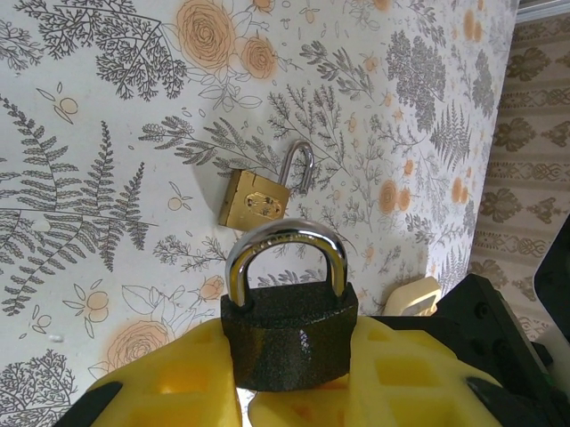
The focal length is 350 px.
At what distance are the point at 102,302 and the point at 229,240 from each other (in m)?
0.086

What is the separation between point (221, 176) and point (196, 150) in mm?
24

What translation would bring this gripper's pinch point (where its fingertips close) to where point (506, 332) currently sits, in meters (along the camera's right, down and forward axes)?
(0.074, 0.007, 0.026)

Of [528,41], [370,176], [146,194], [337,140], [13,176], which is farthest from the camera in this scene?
[528,41]

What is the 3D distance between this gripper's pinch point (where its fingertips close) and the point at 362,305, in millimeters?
311

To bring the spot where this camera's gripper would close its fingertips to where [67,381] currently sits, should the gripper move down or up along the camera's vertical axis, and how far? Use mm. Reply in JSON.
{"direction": "down", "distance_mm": 53}

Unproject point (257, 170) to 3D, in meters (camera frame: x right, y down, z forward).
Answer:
(-0.022, -0.032, 0.250)

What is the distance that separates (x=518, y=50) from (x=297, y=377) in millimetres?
847

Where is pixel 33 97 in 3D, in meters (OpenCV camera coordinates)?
(-0.113, -0.052, 0.153)

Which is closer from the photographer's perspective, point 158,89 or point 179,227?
point 158,89

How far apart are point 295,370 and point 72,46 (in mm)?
173

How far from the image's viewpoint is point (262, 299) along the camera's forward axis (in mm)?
87

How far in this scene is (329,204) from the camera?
1.037ft

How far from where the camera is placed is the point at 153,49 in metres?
0.187

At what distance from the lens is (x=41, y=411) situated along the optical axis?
0.565 ft

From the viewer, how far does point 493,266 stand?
0.659 metres

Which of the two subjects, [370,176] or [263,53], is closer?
[263,53]

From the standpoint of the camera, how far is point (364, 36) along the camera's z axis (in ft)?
1.050

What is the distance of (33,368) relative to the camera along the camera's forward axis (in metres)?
0.167

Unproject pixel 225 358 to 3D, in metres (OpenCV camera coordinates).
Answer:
(-0.013, 0.030, 0.072)

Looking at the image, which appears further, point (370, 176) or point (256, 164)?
point (370, 176)

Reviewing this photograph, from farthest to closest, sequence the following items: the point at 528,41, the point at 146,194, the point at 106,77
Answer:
the point at 528,41 → the point at 146,194 → the point at 106,77

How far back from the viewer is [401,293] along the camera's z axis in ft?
1.356

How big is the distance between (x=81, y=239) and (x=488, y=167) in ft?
2.411

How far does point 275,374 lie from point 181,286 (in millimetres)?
151

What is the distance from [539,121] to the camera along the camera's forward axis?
25.50 inches

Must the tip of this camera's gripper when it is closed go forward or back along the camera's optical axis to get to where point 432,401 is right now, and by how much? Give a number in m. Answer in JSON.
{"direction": "back", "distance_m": 0.036}
